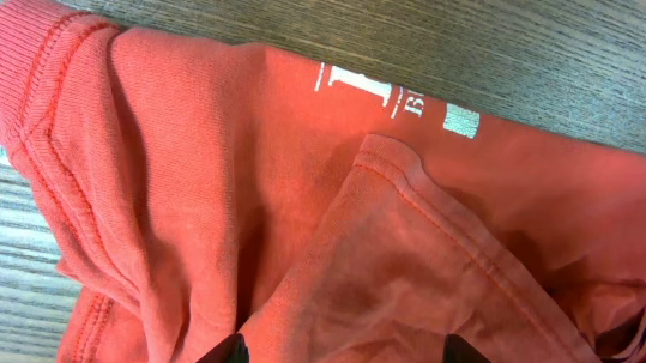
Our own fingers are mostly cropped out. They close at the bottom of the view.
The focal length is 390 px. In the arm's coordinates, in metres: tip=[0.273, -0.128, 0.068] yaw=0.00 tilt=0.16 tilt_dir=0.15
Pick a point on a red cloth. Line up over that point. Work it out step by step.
Red cloth: pixel (282, 201)
Going straight down, the gripper lands at: (322, 247)
Offset right in the picture ≈ -0.014 m
Offset up in the picture ≈ 0.013 m
Picture right, in the arm's axes = (cos(yaw), sin(yaw)) = (cos(0.00), sin(0.00)) = (1.000, 0.000)
Picture up, in the arm's axes = (-sin(yaw), cos(yaw)) = (0.000, 1.000)
Move = offset right · picture right + offset up · picture up = -0.014 · (1.000, 0.000) + 0.013 · (0.000, 1.000) = (-0.014, 0.013) m
Goal = tip + move = (0.273, -0.128) + (-0.014, 0.013) = (0.259, -0.115) m
Length of the move = √((-0.014)² + 0.013²) = 0.019 m
Lined up before the move (within 0.02 m)? 0.019 < 0.02, so yes
